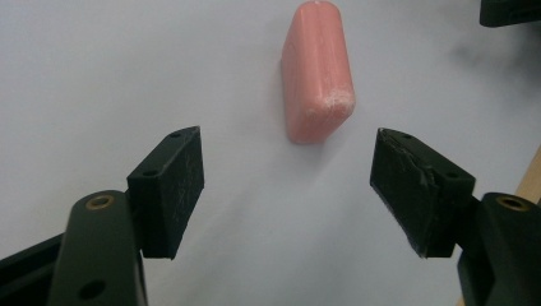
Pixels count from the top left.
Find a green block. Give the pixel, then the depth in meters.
no green block visible
